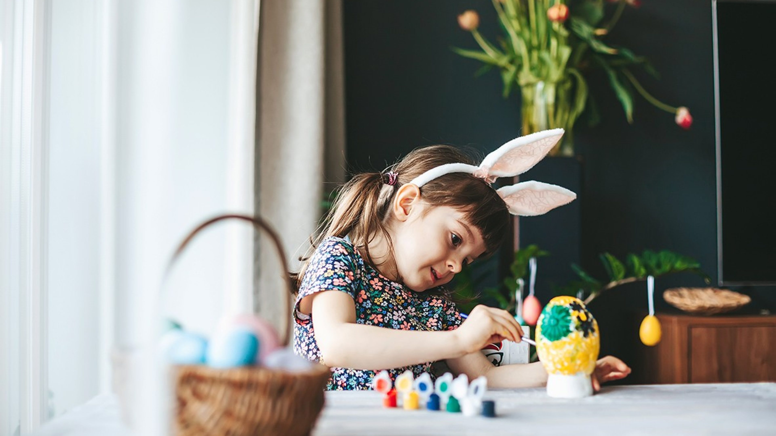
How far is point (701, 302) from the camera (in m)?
2.162
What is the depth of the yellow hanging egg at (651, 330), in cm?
142.5
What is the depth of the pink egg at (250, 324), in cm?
58.9
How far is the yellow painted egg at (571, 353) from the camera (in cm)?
90.9
